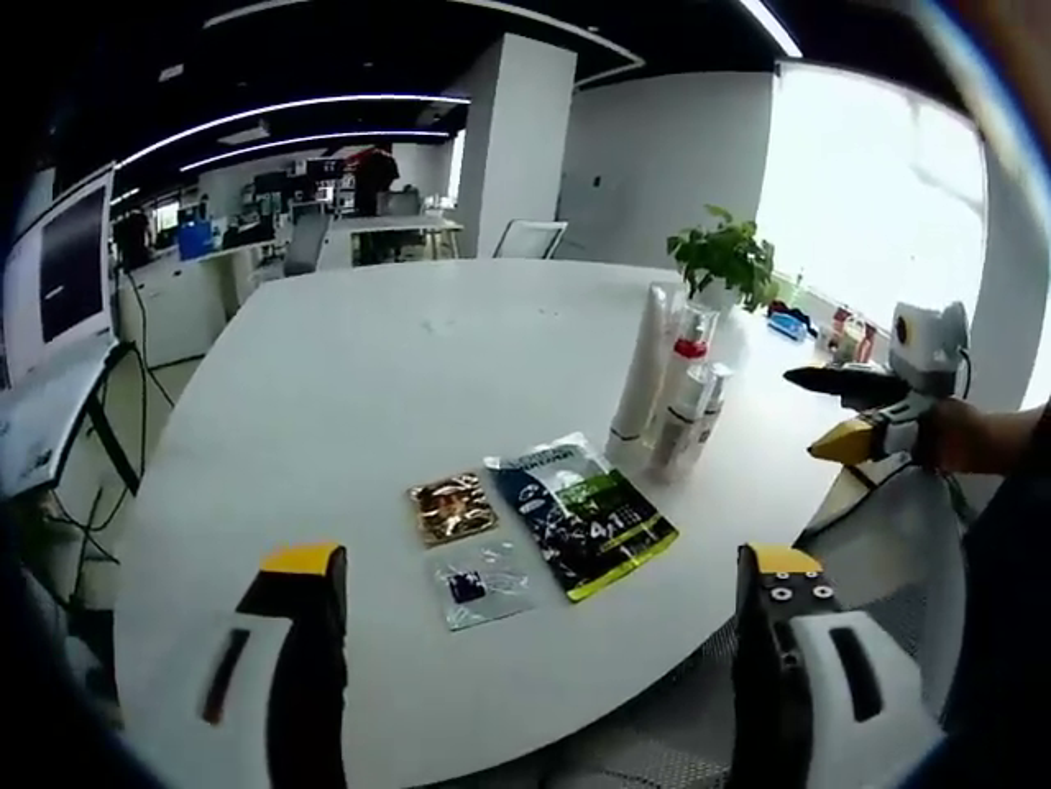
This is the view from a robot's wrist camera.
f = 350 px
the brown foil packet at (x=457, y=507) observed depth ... 28.0 cm
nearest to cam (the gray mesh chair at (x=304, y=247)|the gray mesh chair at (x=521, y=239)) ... the gray mesh chair at (x=521, y=239)
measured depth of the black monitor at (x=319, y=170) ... 335.0 cm
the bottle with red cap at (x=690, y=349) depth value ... 30.9 cm
